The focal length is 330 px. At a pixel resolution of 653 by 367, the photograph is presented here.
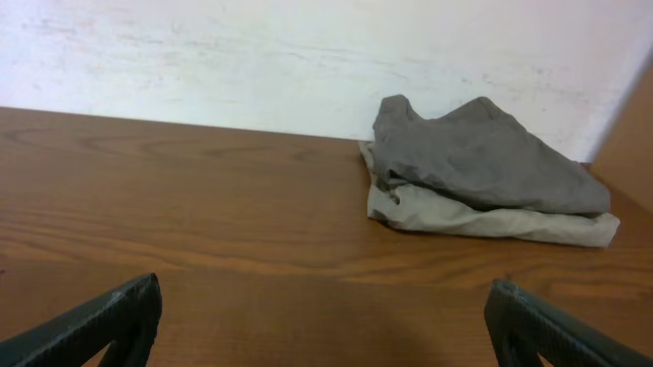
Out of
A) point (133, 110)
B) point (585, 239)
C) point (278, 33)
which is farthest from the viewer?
point (133, 110)

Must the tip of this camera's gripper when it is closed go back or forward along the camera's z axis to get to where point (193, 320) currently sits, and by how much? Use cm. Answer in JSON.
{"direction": "forward", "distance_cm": 17.3}

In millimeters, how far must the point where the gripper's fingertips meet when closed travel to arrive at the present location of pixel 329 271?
241

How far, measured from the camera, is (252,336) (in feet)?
0.854

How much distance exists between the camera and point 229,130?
1.957ft

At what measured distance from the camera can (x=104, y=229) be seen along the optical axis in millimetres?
346

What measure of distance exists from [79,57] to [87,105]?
8.3 cm

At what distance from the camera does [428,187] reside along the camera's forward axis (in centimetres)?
37.9

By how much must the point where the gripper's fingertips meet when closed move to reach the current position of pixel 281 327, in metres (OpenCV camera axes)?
(-0.035, 0.085, 0.175)

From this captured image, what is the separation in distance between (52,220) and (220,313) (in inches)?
8.88

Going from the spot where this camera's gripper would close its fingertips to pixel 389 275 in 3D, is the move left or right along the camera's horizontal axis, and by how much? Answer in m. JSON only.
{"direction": "right", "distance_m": 0.066}

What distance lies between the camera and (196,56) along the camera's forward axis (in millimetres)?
546

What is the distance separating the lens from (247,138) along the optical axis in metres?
0.579

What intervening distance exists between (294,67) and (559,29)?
0.432m

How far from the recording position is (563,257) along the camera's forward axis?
386 mm

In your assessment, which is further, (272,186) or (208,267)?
(272,186)

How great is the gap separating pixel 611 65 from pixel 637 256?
0.338 m

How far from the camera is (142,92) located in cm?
57.5

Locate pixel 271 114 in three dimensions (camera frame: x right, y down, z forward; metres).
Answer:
(-0.093, -0.121, 0.597)

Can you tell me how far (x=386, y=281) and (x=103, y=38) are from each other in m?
0.573

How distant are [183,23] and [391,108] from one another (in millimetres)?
356

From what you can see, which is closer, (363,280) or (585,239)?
(363,280)

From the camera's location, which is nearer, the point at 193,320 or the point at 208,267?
the point at 193,320

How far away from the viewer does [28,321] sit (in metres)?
0.252

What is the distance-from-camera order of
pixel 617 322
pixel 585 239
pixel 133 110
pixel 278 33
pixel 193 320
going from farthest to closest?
1. pixel 133 110
2. pixel 278 33
3. pixel 585 239
4. pixel 617 322
5. pixel 193 320

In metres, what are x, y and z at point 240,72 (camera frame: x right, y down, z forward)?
(-0.141, -0.185, 0.560)

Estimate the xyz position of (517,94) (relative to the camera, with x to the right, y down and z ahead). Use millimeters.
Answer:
(341, -154, 577)
